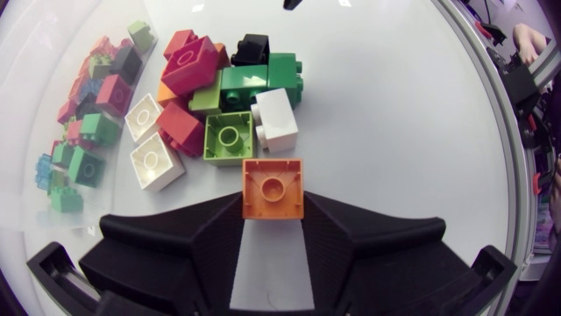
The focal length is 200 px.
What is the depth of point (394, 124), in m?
0.145
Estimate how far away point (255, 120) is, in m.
0.126
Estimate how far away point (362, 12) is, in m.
0.194
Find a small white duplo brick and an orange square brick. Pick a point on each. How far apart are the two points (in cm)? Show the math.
Small white duplo brick: at (272, 110), depth ≈ 11.9 cm
Orange square brick: at (273, 190), depth ≈ 10.5 cm
Difference across the image ≈ 4.5 cm
Depth difference = 11.9 - 10.5 = 1.4 cm
Straight-line distance = sqrt(difference across the image^2 + depth difference^2) = sqrt(4.5^2 + 1.4^2) = 4.7 cm
